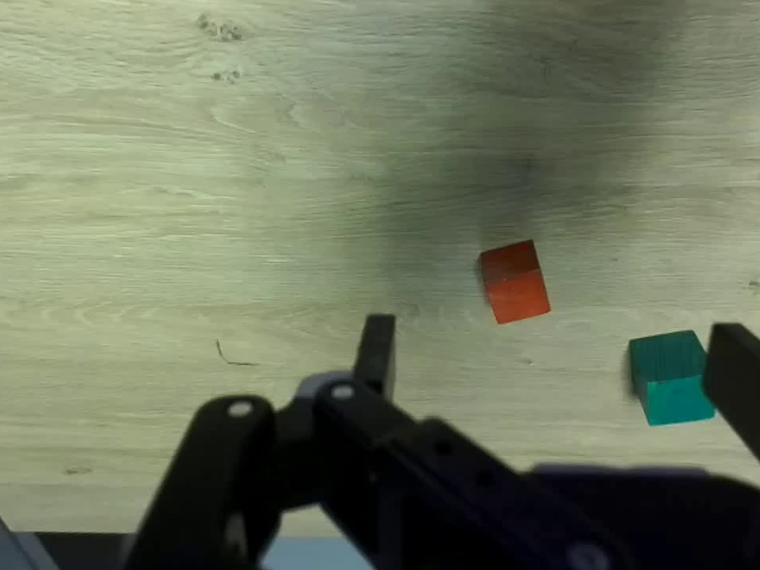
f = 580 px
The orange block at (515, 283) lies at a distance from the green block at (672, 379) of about 6 in.
